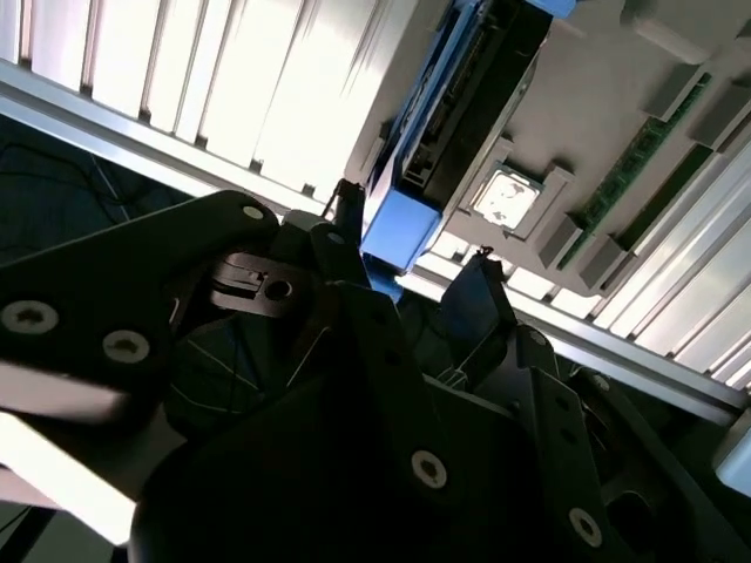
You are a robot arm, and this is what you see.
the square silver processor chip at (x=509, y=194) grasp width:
3.3 cm
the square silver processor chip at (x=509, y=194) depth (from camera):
29.8 cm
